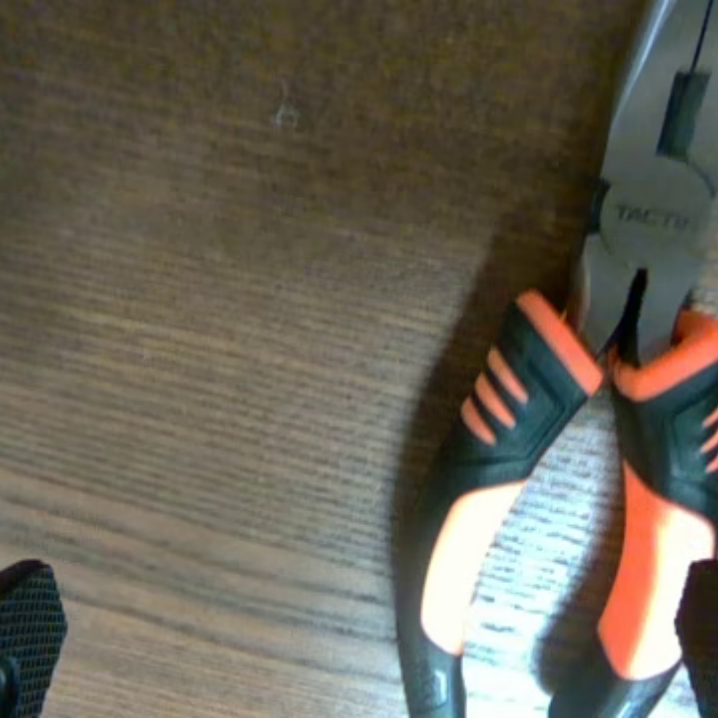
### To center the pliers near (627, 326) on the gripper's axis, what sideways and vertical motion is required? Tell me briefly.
Move 1.7 inches to the right and 1.3 inches up.

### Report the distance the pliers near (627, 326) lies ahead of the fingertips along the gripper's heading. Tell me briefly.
Approximately 1.0 inches.

